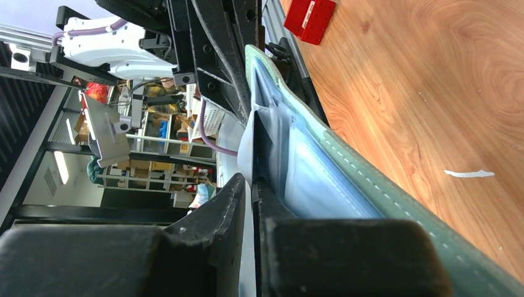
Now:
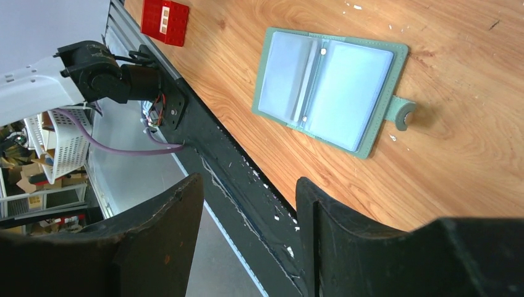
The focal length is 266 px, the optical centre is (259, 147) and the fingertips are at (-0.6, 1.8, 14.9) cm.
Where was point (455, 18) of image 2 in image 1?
out of view
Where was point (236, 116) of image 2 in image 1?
[352, 133]
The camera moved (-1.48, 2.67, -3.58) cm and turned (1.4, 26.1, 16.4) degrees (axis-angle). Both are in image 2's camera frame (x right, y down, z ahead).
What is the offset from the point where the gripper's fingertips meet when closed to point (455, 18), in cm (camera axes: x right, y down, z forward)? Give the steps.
Match in image 1: out of view, so can't triangulate
Depth by eye ~ 19.7 cm
Right of the camera ~ 14.8 cm
Down from the camera ~ -9.6 cm
Offset = (right, down, depth) - fingertips = (14.8, -9.6, 19.7) - (-0.6, 1.8, 14.9) = (15.4, -11.4, 4.8) cm
Between the fingers? no
